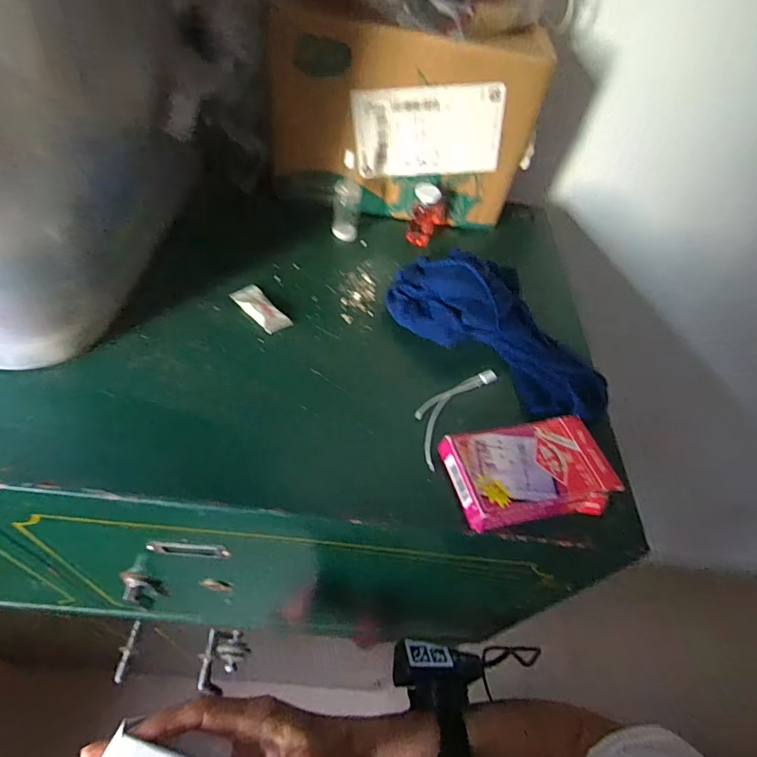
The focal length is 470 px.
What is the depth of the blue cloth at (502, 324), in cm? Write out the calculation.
Edges: (401, 269), (604, 414)
Actual span ≈ 20.7 cm
Span in pixels = sqrt((604 - 401)^2 + (414 - 269)^2) = 249 px
Distance from the camera = focal length * actual span / span in pixels = 470 * 20.7 / 249 = 39.1 cm
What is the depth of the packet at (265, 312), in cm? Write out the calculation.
Edges: (241, 289), (282, 330)
Actual span ≈ 4.7 cm
Span in pixels = sqrt((282 - 241)^2 + (330 - 289)^2) = 58 px
Distance from the camera = focal length * actual span / span in pixels = 470 * 4.7 / 58 = 38.1 cm
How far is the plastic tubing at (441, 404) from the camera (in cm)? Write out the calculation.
Edges: (492, 369), (426, 464)
Actual span ≈ 8.5 cm
Span in pixels = sqrt((492 - 426)^2 + (464 - 369)^2) = 116 px
Distance from the camera = focal length * actual span / span in pixels = 470 * 8.5 / 116 = 34.4 cm
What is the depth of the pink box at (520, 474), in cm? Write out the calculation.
Edges: (453, 488), (609, 462)
Actual span ≈ 10.5 cm
Span in pixels = sqrt((609 - 453)^2 + (488 - 462)^2) = 158 px
Distance from the camera = focal length * actual span / span in pixels = 470 * 10.5 / 158 = 31.2 cm
